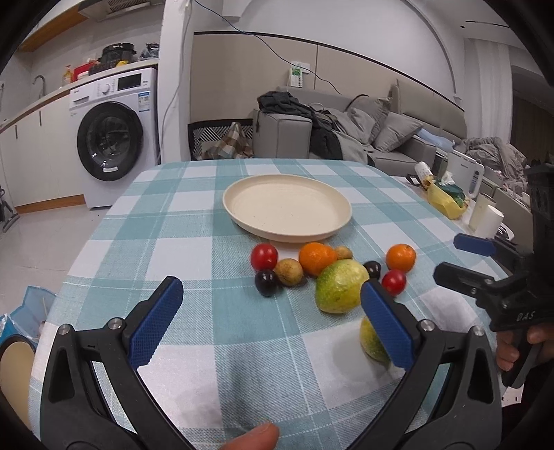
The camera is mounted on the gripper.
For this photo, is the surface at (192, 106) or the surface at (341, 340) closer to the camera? the surface at (341, 340)
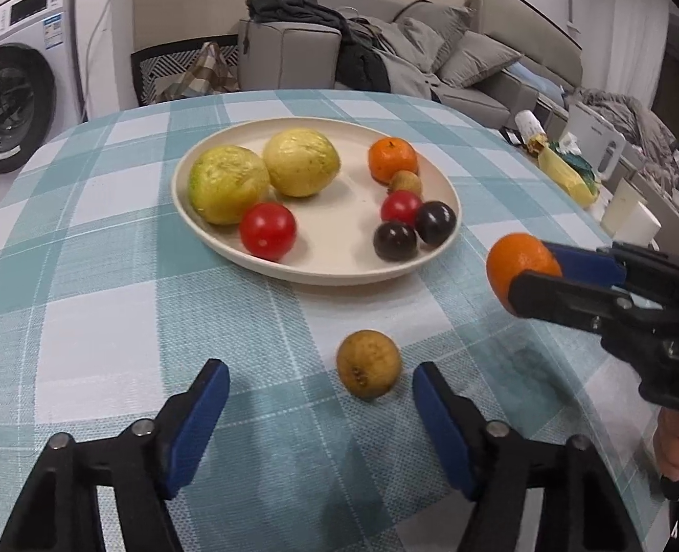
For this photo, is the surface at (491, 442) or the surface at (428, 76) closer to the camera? the surface at (491, 442)
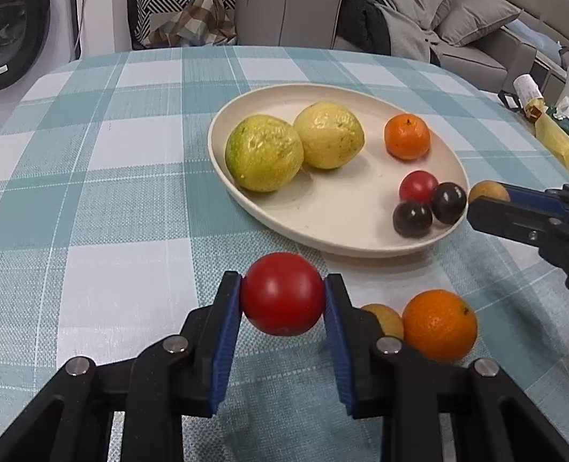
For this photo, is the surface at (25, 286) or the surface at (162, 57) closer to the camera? the surface at (25, 286)
